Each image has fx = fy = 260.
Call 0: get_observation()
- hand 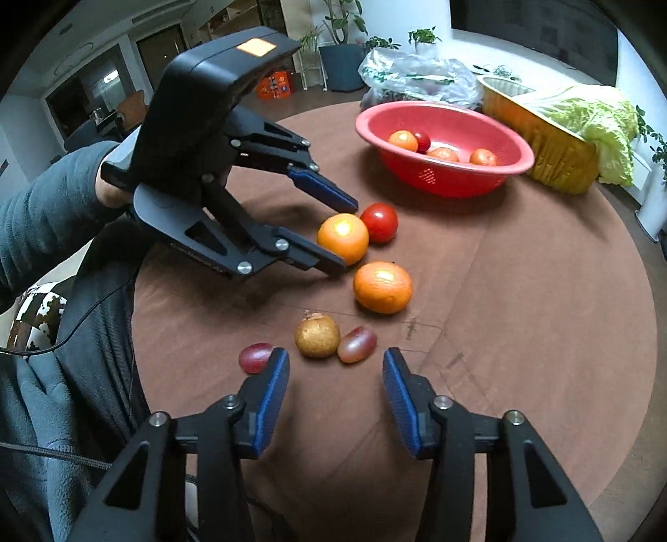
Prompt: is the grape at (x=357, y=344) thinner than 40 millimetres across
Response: yes

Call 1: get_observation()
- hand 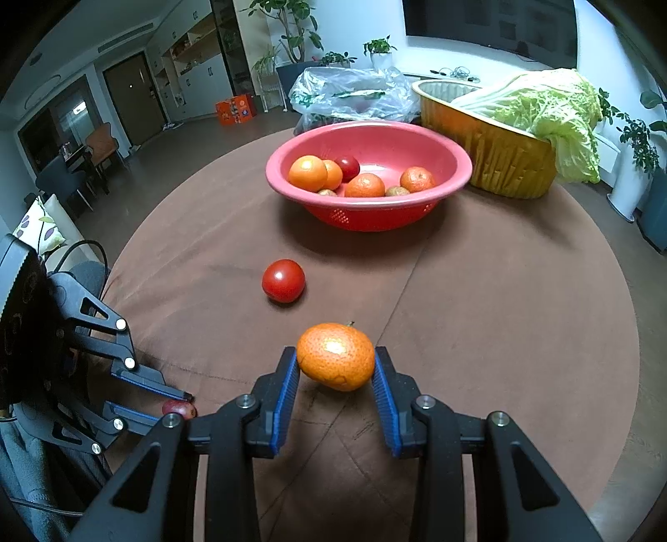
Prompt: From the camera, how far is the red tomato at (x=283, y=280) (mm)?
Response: 174

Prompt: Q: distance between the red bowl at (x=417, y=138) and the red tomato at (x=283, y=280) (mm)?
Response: 228

